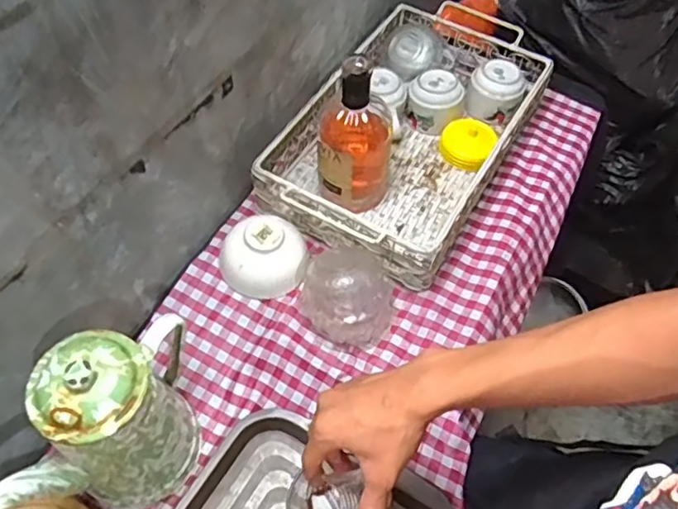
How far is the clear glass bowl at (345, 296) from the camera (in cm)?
68.7
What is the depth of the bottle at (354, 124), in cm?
71.2
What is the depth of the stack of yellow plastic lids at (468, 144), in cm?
82.9
